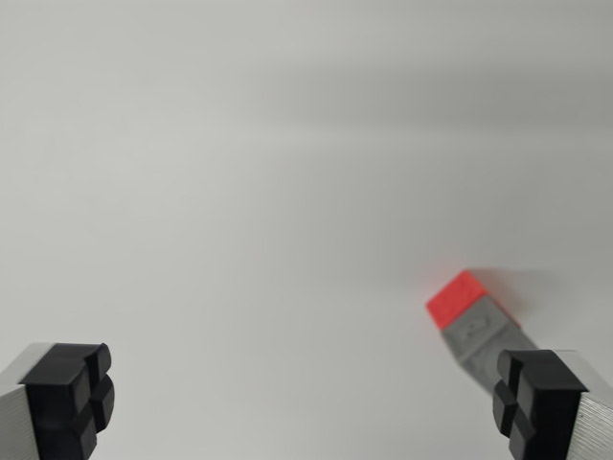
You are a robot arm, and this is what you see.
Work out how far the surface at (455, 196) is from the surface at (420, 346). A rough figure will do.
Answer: 157 mm
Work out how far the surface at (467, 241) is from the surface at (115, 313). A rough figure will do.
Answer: 354 mm
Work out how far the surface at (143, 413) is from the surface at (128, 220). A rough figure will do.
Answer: 208 mm
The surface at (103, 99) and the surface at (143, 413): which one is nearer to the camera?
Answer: the surface at (103, 99)
